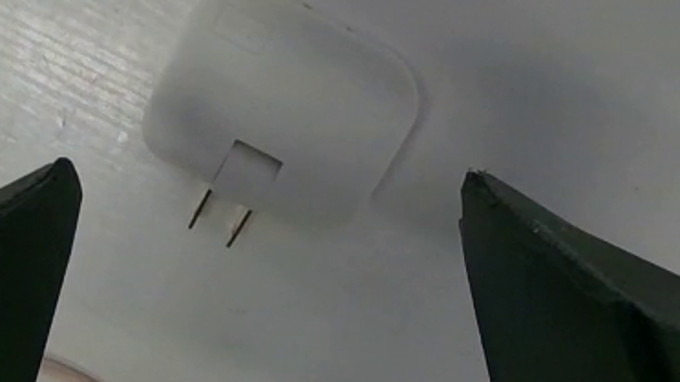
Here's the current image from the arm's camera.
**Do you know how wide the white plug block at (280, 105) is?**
64 mm

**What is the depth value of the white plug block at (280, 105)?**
Roughly 189 mm from the viewpoint.

